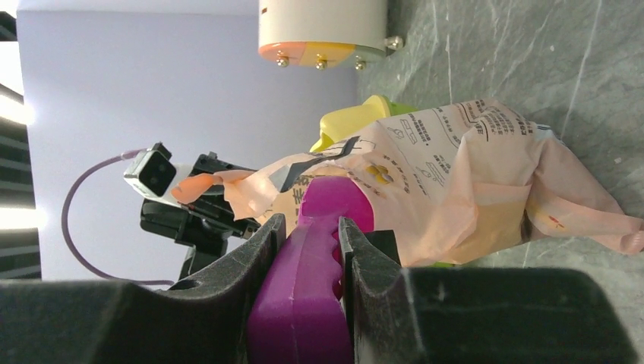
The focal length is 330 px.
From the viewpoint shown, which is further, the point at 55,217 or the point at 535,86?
the point at 55,217

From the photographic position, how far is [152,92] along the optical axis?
0.87 m

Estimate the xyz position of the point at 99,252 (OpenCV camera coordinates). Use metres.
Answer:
(-0.599, 0.190, 0.856)

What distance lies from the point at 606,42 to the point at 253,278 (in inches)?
11.04

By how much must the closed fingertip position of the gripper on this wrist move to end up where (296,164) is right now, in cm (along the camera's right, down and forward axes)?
(-2.0, -3.1, 11.7)

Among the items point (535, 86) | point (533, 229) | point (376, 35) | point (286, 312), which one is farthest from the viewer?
point (376, 35)

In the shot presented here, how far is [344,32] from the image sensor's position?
0.53 m

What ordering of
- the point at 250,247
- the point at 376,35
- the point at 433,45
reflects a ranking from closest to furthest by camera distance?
the point at 250,247, the point at 433,45, the point at 376,35

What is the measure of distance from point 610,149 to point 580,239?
2.77 inches

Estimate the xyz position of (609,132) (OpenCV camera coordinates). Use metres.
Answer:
(0.193, -0.033, 0.224)

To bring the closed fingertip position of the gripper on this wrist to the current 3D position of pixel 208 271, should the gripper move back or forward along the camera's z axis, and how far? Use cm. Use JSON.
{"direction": "back", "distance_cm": 6.4}

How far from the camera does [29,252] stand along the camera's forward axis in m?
2.43

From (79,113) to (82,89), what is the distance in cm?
6.2

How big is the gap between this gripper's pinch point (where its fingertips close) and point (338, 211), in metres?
0.02

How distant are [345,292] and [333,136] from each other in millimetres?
349

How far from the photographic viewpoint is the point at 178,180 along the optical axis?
1.275 feet

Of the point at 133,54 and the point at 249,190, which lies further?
the point at 133,54

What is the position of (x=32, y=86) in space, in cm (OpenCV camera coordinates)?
(-75.9, -24.2, 83.6)

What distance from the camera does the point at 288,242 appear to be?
128 millimetres

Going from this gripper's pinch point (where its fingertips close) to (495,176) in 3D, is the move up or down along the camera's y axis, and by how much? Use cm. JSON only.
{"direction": "up", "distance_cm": 2.2}

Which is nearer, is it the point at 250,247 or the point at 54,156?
the point at 250,247

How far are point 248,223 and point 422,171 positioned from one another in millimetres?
234

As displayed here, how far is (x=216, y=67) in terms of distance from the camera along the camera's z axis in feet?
2.94

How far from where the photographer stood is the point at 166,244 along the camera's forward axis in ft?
2.87

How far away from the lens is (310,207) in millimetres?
171

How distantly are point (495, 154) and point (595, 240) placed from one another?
0.10 m

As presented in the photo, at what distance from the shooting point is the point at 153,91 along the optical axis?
87.2cm
